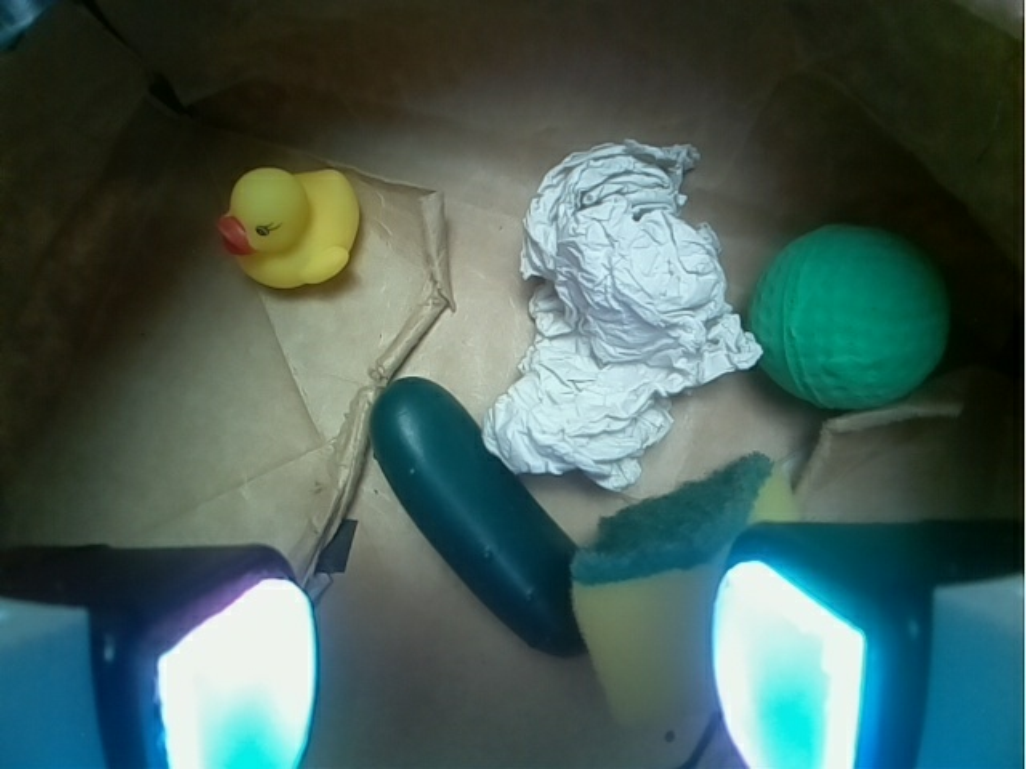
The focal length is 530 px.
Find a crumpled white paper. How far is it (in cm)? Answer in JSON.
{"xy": [616, 314], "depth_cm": 10.7}
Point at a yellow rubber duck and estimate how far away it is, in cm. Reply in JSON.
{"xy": [294, 229], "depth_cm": 12.5}
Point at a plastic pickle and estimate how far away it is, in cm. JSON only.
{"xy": [480, 508], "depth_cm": 11.6}
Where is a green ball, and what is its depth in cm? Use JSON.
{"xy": [850, 318], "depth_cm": 10.1}
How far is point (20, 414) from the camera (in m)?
0.138
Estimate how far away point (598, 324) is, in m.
0.113
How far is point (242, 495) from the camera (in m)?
0.134
